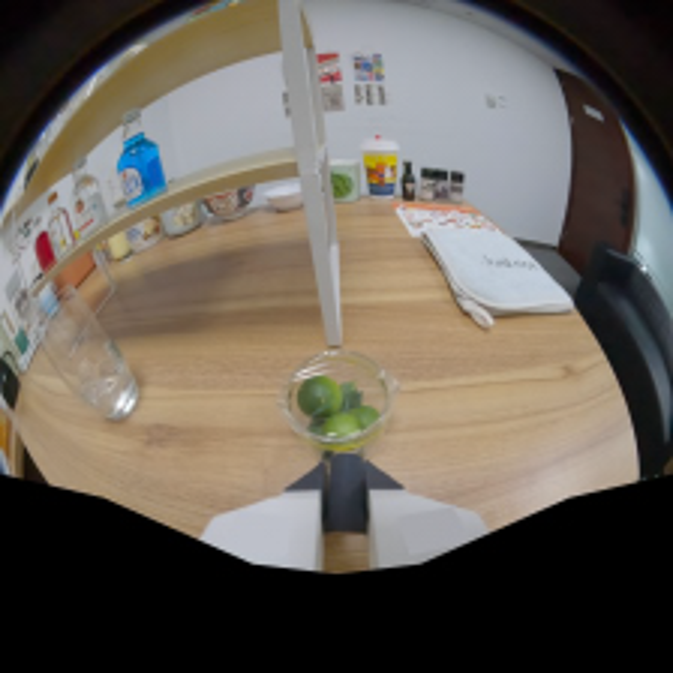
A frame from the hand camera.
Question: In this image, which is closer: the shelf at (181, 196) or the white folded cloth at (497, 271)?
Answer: The shelf

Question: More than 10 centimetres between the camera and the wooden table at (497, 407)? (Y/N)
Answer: Y

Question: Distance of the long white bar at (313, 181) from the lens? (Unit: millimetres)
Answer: Approx. 130 millimetres

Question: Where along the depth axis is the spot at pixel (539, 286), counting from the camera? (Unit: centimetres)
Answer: Approx. 25.4 centimetres

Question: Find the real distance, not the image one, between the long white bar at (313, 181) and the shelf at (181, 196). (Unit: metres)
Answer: Approx. 0.089 metres

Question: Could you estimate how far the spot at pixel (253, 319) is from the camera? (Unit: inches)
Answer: Approx. 10.8 inches

